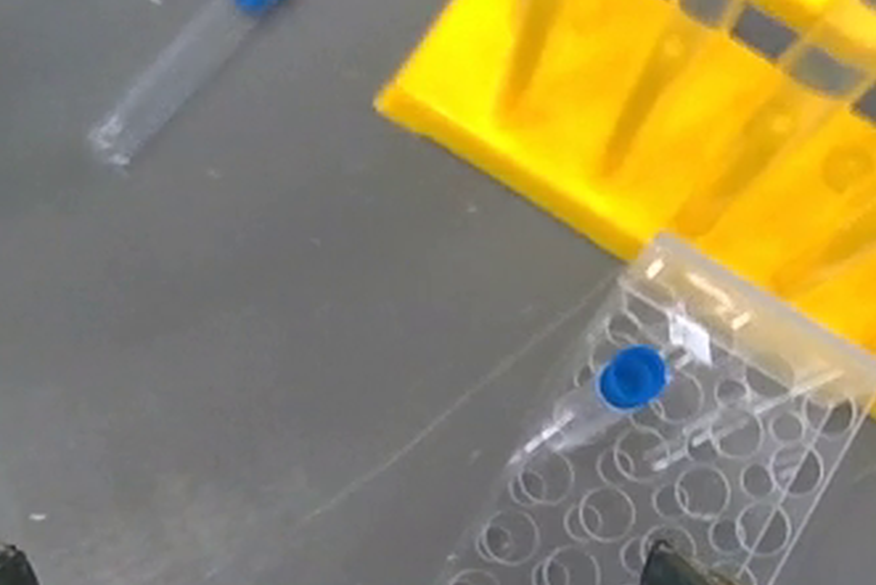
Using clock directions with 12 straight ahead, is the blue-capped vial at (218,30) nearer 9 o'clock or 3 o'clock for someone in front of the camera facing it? 3 o'clock.
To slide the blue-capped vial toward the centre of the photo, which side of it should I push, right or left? Left.
